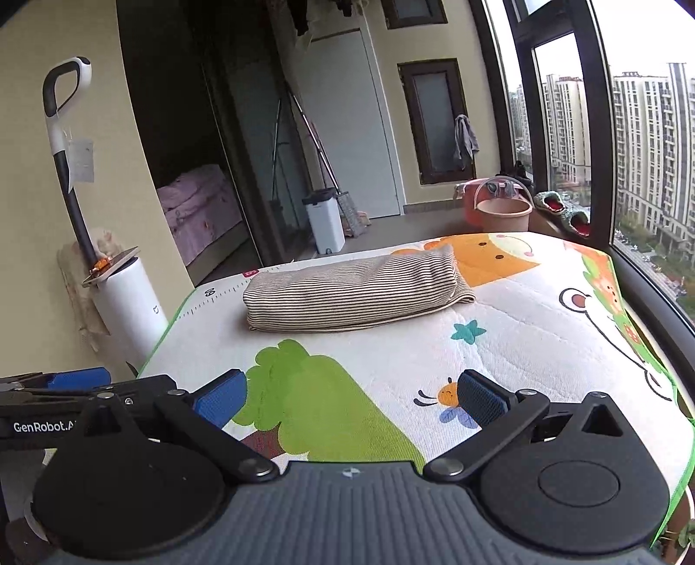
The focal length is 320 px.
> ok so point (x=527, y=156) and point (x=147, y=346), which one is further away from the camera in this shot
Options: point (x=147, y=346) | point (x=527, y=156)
point (x=527, y=156)
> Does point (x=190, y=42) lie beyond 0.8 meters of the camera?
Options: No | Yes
Yes
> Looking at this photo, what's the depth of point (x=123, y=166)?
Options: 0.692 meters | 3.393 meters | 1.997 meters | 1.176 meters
0.692 meters
